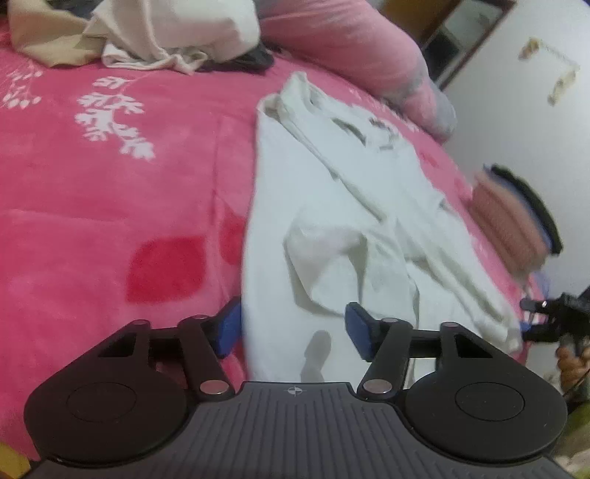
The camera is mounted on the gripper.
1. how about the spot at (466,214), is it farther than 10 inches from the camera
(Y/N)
Y
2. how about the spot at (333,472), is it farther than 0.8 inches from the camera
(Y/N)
Y
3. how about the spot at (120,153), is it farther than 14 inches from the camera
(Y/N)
N
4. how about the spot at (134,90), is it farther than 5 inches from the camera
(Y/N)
Y
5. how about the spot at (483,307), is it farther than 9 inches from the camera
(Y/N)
Y
